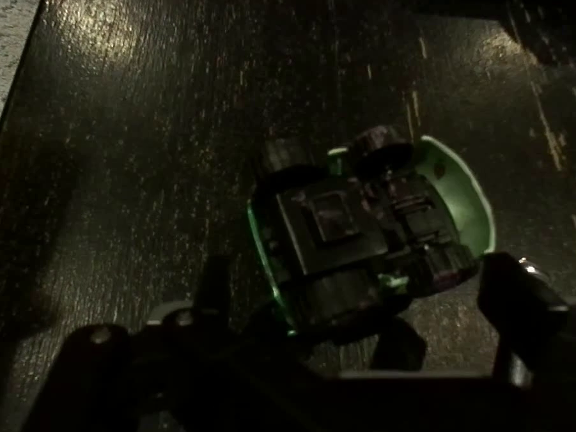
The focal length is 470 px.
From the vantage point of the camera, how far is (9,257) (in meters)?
0.180

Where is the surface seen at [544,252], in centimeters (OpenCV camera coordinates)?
(11.4, 1.6, 21.3)

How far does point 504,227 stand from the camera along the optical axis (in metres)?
0.216

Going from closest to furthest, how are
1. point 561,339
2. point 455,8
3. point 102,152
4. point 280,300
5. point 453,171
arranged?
1. point 561,339
2. point 280,300
3. point 453,171
4. point 102,152
5. point 455,8

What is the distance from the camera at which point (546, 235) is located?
0.217 metres

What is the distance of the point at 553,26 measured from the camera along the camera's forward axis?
28.2 cm

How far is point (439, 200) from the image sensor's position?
0.171 meters

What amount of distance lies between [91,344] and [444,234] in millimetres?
118

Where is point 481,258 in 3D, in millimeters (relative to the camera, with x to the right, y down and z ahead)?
(67, 15, 165)

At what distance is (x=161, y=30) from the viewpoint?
0.796 ft

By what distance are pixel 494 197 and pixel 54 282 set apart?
0.639 feet

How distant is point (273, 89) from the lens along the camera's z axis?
0.235 meters

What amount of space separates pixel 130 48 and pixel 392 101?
0.445 feet

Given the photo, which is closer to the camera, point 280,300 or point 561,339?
point 561,339

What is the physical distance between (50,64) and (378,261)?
0.602ft

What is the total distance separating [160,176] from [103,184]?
2.4 centimetres

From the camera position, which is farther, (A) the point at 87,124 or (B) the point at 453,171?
(A) the point at 87,124

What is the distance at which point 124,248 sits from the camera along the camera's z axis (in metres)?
0.187

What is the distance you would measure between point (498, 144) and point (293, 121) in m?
0.103

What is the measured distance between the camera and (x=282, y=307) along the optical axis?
15.6 cm

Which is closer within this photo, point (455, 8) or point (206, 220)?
point (206, 220)

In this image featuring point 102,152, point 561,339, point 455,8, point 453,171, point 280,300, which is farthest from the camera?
point 455,8

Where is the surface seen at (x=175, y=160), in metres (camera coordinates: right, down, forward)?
(-0.051, -0.025, 0.209)
